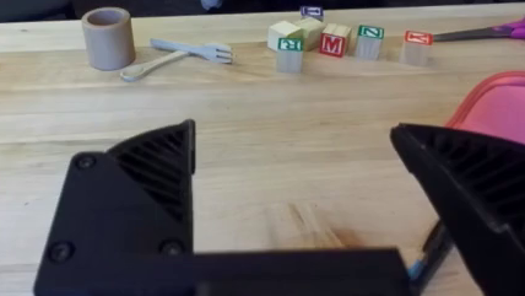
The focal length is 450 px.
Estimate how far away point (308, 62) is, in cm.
55.6
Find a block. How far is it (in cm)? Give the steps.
Location: (418, 39)
Edges: (413, 64), (420, 32)
Span in pixels = √((420 − 413)² + (64 − 32)²) = 33 px
Physical span ≈ 3.8 cm
Distance from the camera = focal length × physical span ÷ span in pixels = 450 × 3.8 ÷ 33 = 51.8 cm
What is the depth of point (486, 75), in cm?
51.8
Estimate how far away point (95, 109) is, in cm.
49.1
